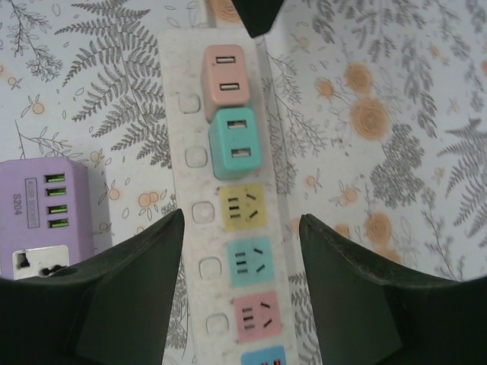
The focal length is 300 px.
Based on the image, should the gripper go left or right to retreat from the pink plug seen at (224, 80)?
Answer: right
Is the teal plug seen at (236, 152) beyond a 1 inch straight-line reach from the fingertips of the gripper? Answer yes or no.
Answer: yes
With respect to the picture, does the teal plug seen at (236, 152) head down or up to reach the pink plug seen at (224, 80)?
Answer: up
